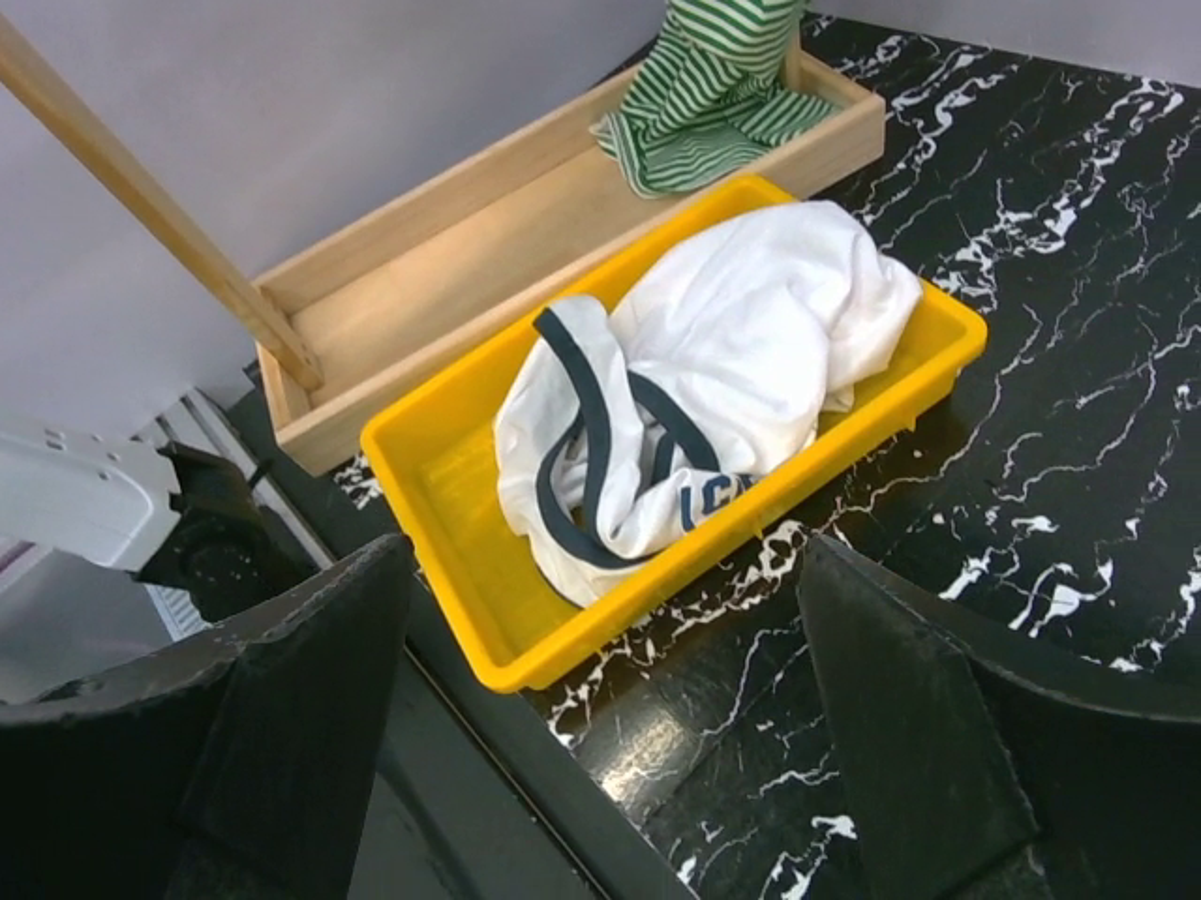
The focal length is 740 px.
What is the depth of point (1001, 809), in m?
0.072
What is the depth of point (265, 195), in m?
0.697
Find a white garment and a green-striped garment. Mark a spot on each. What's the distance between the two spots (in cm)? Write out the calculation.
White garment: at (644, 413), depth ≈ 47.5 cm
Green-striped garment: at (706, 107), depth ≈ 65.8 cm
Gap in the image plane ≈ 29.4 cm
Depth gap = 65.8 - 47.5 = 18.3 cm
Total distance = √(gap in the image plane² + depth gap²) = √(29.4² + 18.3²) = 34.6 cm
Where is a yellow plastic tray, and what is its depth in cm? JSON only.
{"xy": [426, 445], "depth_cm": 57.5}
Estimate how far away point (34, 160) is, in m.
0.570
